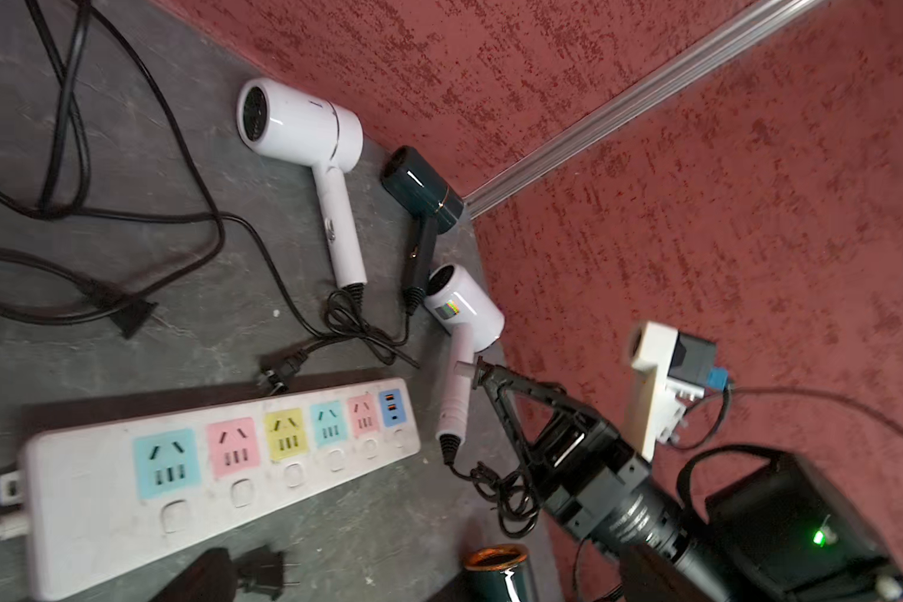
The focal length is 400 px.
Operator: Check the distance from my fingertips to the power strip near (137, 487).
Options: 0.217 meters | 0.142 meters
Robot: 0.217 meters
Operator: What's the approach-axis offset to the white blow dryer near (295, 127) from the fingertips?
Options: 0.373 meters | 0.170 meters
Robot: 0.373 meters
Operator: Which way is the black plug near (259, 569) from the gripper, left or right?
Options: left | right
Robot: left
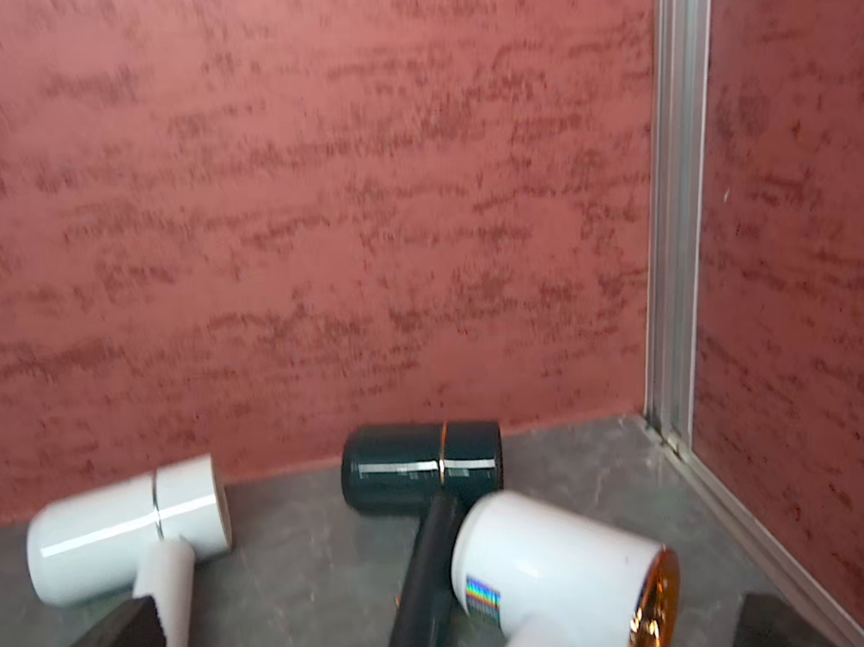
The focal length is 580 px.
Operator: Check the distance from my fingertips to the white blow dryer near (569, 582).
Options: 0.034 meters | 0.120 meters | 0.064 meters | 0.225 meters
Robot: 0.225 meters
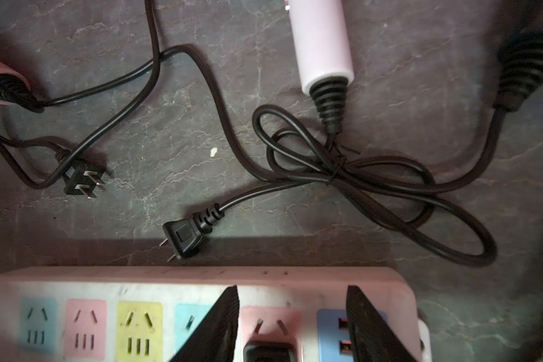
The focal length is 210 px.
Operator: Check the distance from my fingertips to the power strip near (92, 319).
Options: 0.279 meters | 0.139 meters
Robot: 0.139 meters
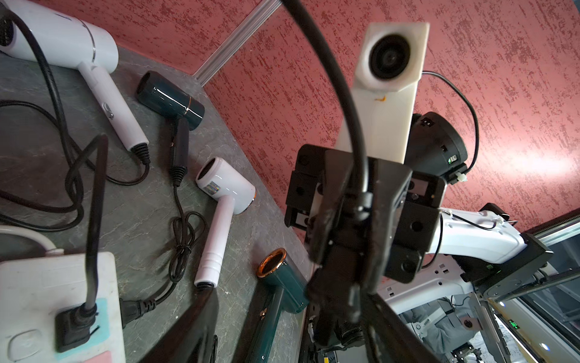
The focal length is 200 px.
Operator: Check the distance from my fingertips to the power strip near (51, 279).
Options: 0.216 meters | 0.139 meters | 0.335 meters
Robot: 0.216 meters
